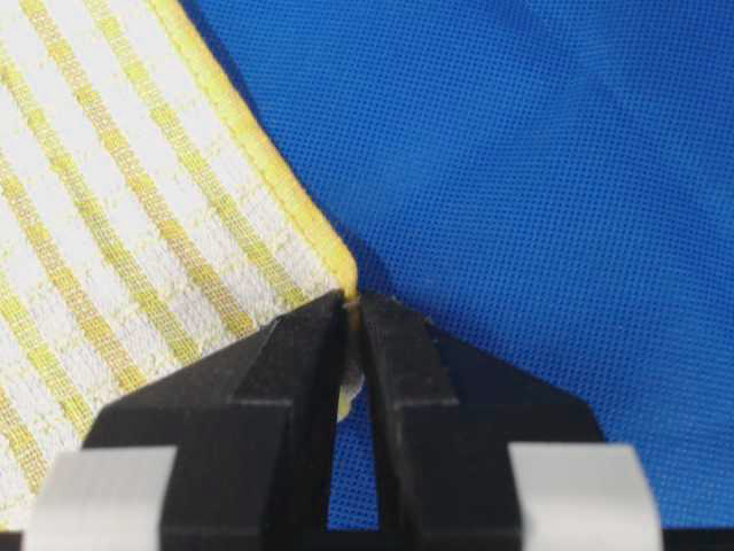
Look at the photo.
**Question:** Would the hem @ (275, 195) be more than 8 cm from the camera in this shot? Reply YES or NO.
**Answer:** YES

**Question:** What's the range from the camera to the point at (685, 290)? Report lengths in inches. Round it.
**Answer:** Somewhere near 6 in.

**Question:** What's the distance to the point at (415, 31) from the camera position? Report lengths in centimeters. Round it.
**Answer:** It's 18 cm away.

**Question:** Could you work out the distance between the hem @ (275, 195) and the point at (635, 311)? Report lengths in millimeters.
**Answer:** Around 85 mm.

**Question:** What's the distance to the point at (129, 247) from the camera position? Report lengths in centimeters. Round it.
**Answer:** It's roughly 17 cm from the lens.

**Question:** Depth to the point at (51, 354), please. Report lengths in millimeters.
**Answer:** It's 167 mm away.

